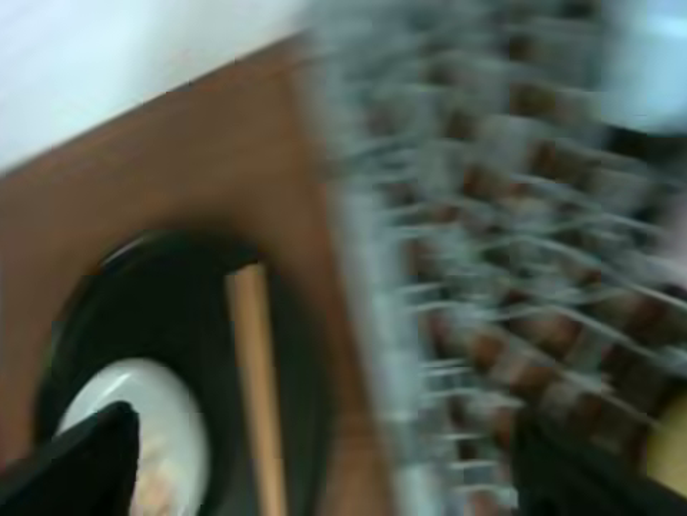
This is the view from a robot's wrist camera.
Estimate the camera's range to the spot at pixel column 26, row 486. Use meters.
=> Estimated at 0.059 meters.
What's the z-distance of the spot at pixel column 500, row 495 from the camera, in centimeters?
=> Roughly 32.7 centimeters from the viewpoint.
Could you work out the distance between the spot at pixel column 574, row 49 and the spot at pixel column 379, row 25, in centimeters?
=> approx 15.3 centimeters
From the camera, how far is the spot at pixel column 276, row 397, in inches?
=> Somewhere near 16.2 inches.
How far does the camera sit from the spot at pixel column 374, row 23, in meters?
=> About 0.388 meters.
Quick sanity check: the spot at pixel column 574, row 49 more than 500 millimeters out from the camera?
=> nope
